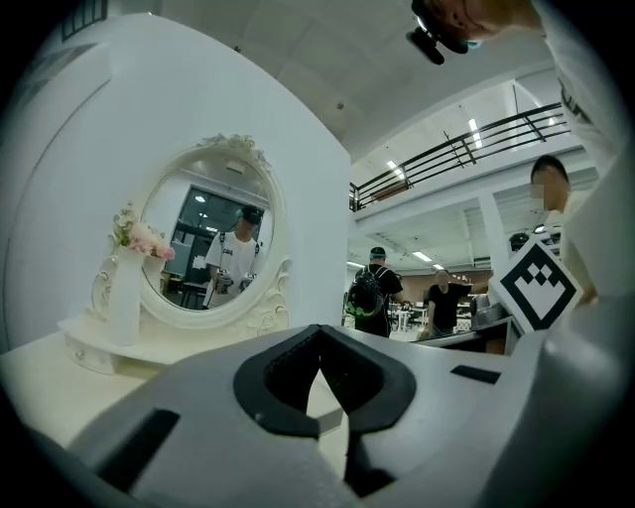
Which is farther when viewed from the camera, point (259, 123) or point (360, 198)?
point (360, 198)

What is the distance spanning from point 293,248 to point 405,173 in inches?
127.74

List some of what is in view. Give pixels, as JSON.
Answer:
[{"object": "mirror", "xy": [213, 238]}]

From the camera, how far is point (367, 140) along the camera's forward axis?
3377mm

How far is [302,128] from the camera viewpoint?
2.334 feet

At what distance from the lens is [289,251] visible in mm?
572

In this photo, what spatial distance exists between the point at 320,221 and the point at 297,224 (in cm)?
13.9

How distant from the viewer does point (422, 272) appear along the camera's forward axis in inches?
228.42

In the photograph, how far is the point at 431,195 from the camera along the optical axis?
2.03 m

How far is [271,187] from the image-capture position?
54.1 cm

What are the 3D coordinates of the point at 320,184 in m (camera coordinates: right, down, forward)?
(0.019, -0.354, 0.738)

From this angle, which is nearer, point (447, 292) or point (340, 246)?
point (340, 246)

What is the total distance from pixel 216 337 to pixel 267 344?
1.480ft

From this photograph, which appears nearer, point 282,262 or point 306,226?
point 282,262

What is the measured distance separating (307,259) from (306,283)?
99 millimetres

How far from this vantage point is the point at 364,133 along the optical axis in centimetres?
340.4

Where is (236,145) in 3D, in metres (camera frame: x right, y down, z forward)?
(-0.306, -0.405, 0.456)

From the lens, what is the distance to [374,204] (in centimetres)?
293.2
